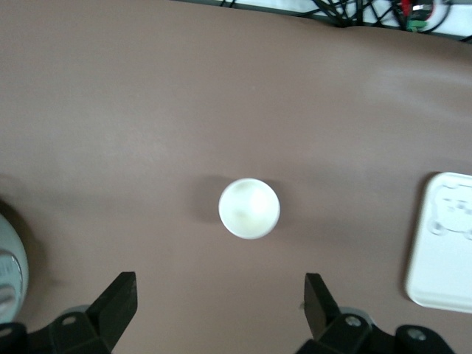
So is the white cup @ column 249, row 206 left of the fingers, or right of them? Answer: Should be right.
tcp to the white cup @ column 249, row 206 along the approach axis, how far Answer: Approximately 21.4 cm.
